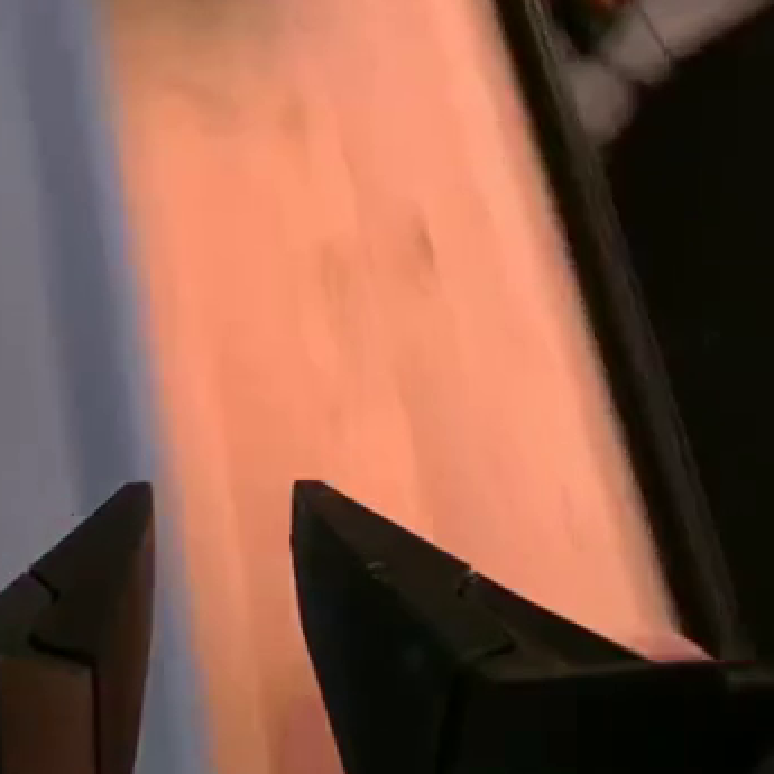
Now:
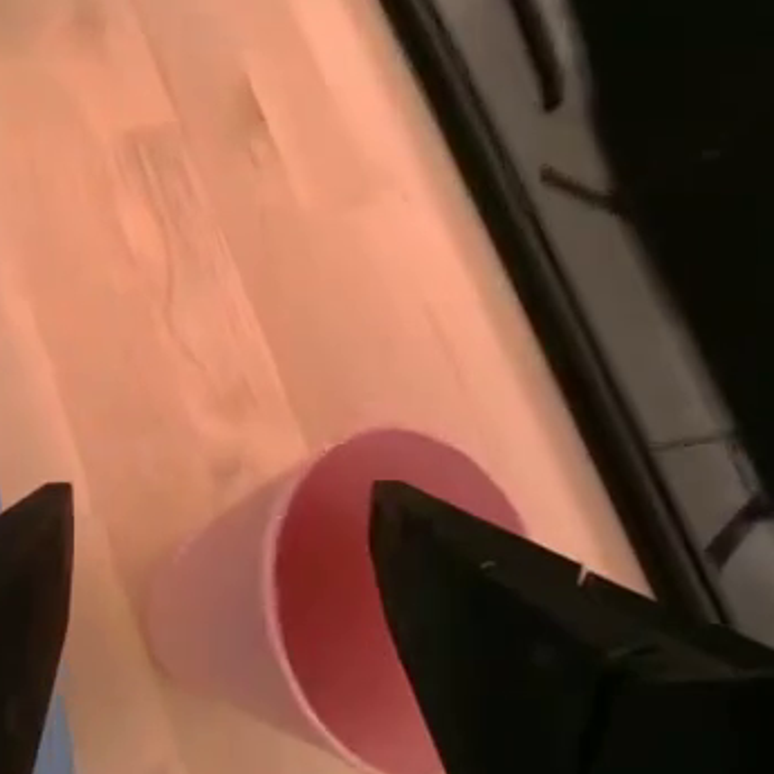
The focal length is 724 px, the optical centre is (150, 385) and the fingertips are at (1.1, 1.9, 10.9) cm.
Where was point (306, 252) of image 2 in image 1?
[459, 398]
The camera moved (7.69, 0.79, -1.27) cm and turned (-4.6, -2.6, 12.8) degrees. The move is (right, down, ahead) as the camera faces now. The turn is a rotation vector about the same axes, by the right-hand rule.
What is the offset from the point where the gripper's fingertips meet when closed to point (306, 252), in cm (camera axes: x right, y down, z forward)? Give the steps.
In image 1: (459, 398)
Lens distortion: small
Corrected for the turn = (459, 398) rotated by (4.6, 2.6, -12.8) degrees = (489, 266)
Disparity in x = 489 - 306 = 183 px
Pixels from centre = 489 - 150 = 339 px
Depth = (focal length · move right - pixels from centre · move ahead) / disparity = (724 · 7.69 - 339 · (-1.27)) / 183 = (5567.56 - (-430.53)) / 183 = 5998.09 / 183 = 32.8 cm
Right of the camera = (x - centre x) · depth / focal length = (306 - 150) · 32.8 / 724 = 7.1 cm
Down from the camera = (y - centre y) · depth / focal length = (252 - 385) · 32.8 / 724 = -6.0 cm
From the fingertips = (right, down, depth) - fingertips = (7.1, -6.0, 32.8) - (1.1, 1.9, 10.9) = (6.0, -7.9, 21.9) cm
Between the fingers? no
